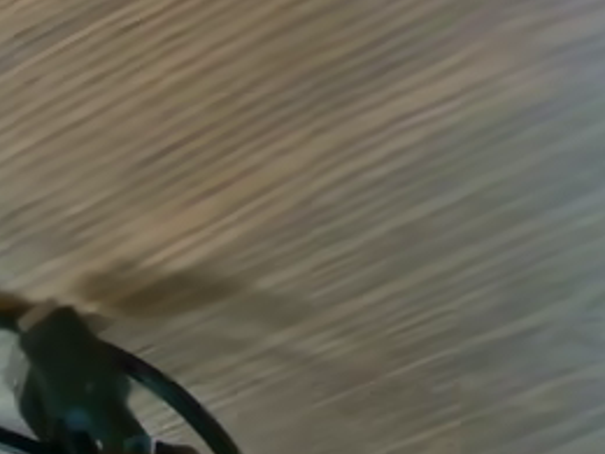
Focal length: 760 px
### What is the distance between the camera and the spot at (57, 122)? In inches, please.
5.7 inches

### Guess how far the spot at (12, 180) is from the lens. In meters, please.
0.145 meters

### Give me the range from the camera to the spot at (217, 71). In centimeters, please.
14.8 centimeters

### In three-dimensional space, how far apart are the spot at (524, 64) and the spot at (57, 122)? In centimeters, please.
9.2 centimeters

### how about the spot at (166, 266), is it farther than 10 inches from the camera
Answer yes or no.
no

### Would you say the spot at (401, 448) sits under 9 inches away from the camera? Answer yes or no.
yes

